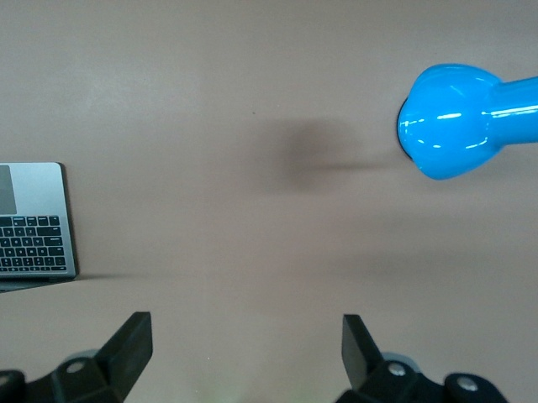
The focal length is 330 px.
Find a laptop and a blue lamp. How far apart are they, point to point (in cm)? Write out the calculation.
Laptop: at (36, 234), depth ≈ 56.3 cm
Blue lamp: at (460, 113), depth ≈ 28.8 cm
Gap across the image ≈ 59.4 cm
Depth gap = 56.3 - 28.8 = 27.5 cm
Distance = √(gap across the image² + depth gap²) = √(59.4² + 27.5²) = 65.5 cm
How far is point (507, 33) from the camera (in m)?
0.519
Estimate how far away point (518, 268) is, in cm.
59.2
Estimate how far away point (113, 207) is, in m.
0.565
